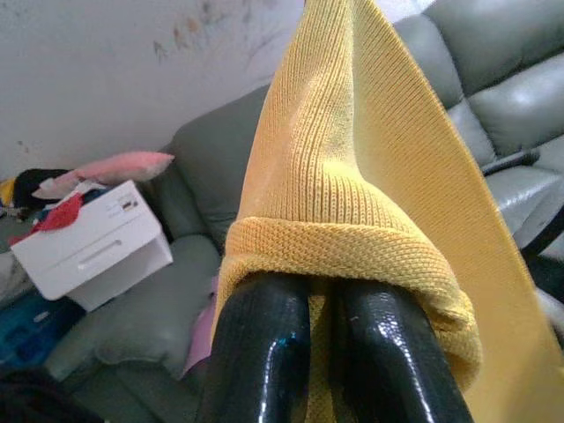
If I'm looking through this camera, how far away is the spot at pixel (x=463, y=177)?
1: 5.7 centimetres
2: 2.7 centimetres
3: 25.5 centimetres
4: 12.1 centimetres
4
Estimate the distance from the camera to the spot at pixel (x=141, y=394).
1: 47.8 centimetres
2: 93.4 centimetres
2
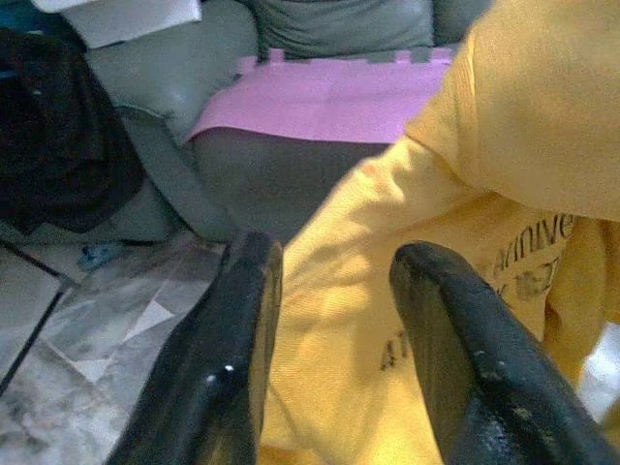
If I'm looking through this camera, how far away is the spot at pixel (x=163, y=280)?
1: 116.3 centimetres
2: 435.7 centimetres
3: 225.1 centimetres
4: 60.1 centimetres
1
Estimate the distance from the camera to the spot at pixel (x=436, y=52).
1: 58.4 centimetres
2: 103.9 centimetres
2
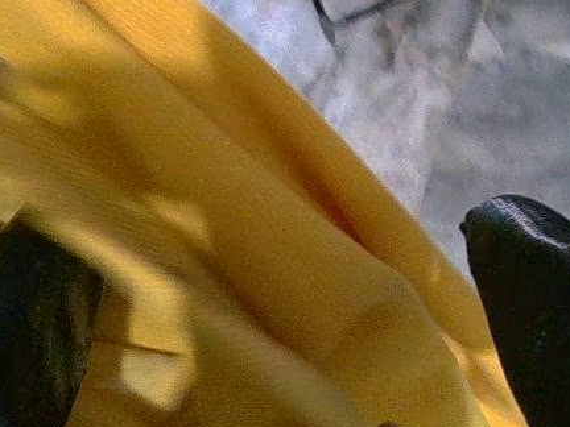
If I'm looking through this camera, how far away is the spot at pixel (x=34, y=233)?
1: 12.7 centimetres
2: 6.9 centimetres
2
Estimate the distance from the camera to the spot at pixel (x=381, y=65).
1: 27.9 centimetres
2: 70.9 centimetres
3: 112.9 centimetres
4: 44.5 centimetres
3
